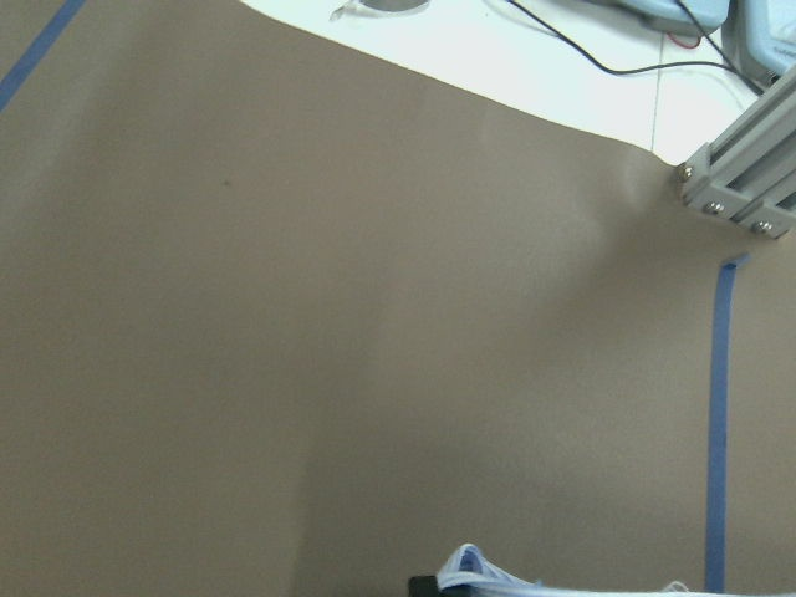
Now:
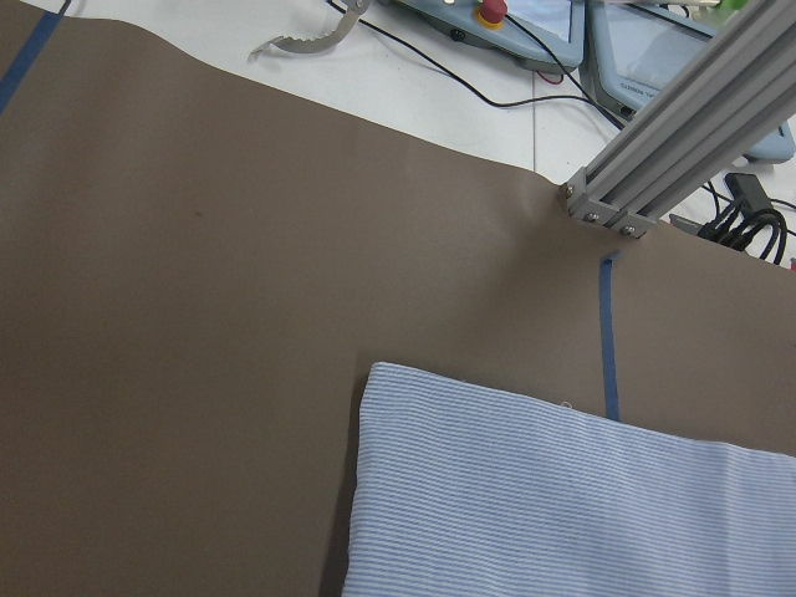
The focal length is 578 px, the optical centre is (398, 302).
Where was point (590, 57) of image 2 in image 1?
[737, 16]
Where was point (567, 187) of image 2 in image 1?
[685, 168]
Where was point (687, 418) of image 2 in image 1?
out of view
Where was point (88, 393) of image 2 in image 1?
[74, 380]
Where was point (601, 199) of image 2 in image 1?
[728, 185]
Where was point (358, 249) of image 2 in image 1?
[408, 233]
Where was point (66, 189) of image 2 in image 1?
[85, 149]
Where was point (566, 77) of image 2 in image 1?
[704, 40]
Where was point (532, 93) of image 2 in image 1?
[659, 59]
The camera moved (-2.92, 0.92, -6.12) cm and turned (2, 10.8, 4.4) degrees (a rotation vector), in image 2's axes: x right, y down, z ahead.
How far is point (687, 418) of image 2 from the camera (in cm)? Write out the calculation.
Same point in image 1: out of view, so can't triangulate
Estimated depth ≈ 39.1 cm
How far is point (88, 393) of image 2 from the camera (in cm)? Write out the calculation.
Same point in image 1: (74, 380)
Lens distortion: small
Without the rotation = (74, 380) rotated by (-2, -10.8, -4.4) degrees = (-82, 446)
Shift in x = -82 − 88 = -170 px
Pixels from centre = -82 − 398 = -480 px
Depth = (focal length × move right − pixels from centre × move ahead) ÷ shift = (578 × (-2.92) − (-480) × (-6.12)) ÷ (-170) = (-1687.76 − 2937.6) ÷ (-170) = -4625.36 ÷ (-170) = 27.2 cm
